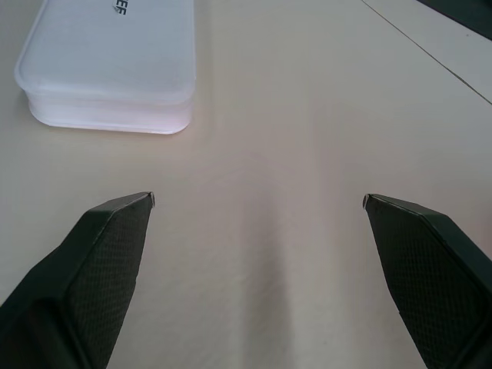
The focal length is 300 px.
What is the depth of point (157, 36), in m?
0.156
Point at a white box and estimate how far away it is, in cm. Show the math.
Pixel: (104, 64)
Endpoints: (16, 66), (194, 66)
Size in pixels = 194 - 16 = 178 px
Physical size ≈ 7.7 cm
Distance from the camera = focal length × physical size / size in pixels = 300 × 7.7 / 178 = 13.0 cm
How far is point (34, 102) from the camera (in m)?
0.132
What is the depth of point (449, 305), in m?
0.062
